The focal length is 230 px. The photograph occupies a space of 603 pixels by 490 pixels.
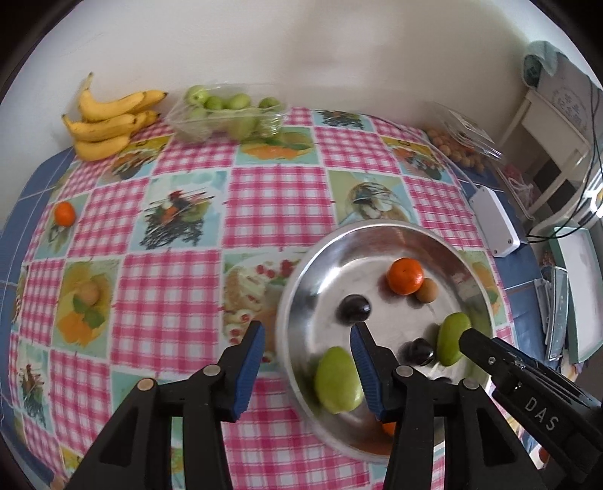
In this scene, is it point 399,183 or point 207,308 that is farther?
point 399,183

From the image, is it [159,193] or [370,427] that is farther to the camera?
[159,193]

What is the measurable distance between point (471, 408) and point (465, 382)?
1.4 cm

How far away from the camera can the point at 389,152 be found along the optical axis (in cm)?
33.9

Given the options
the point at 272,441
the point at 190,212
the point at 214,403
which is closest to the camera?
the point at 214,403

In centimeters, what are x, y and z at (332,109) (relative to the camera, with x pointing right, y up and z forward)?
(5.4, 31.4, 38.8)

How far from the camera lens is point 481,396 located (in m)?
0.054

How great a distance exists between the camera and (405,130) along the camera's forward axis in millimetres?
384

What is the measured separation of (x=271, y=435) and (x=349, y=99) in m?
0.534

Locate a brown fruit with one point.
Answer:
(91, 294)

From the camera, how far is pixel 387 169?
31.4 centimetres

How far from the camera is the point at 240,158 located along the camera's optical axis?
28.6 cm

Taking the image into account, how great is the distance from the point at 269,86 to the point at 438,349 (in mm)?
469

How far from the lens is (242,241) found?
0.233m

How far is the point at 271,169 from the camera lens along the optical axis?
0.283m

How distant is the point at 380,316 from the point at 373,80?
0.433m

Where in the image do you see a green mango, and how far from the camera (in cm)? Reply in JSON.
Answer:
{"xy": [337, 379], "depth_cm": 15.6}

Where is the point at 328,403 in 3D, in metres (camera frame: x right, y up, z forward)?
(0.017, -0.104, 0.151)

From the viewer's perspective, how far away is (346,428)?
0.506 ft
